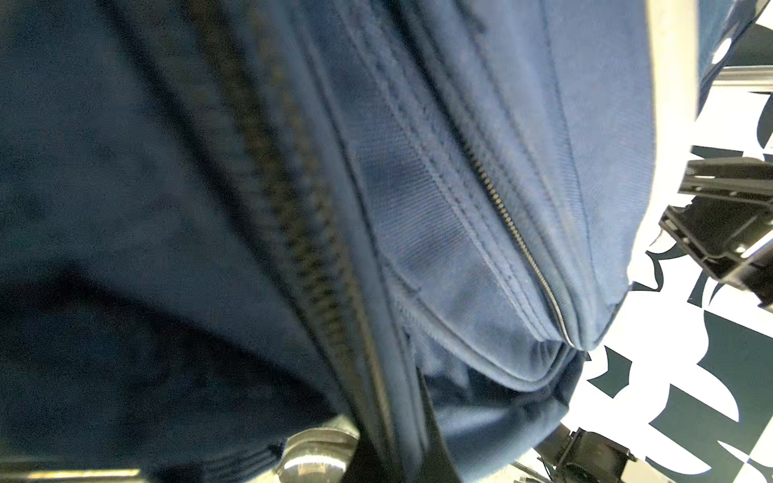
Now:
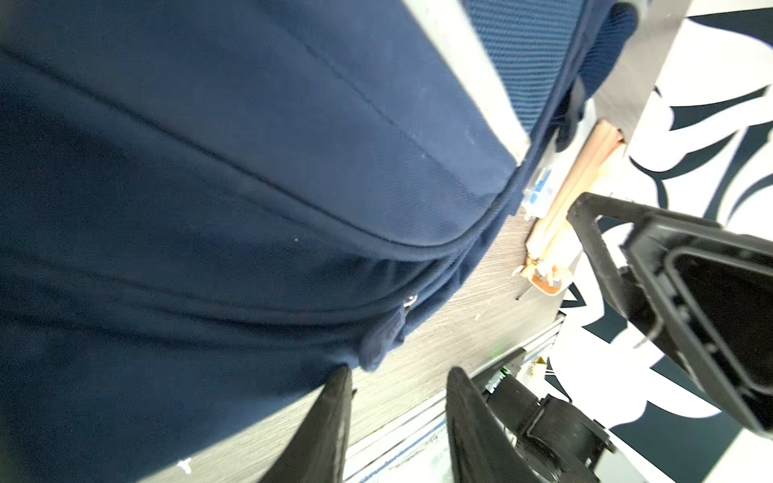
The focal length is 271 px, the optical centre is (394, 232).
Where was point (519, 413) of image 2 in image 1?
[557, 444]
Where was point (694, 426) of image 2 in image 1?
[691, 481]
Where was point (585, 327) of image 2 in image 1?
[591, 380]
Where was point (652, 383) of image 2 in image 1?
[652, 438]
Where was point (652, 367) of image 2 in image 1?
[652, 422]
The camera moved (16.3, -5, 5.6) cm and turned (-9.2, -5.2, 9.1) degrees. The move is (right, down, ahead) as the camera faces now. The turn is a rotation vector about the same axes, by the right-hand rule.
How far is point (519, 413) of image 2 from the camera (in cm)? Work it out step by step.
In image 1: (557, 444)
Lens distortion: small, but non-square pixels can throw off triangulation
Depth by eye ≈ 37.9 cm
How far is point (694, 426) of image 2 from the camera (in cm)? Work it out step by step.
In image 1: (691, 481)
Lens distortion: small, but non-square pixels can throw off triangulation
Depth by eye ≈ 48.8 cm
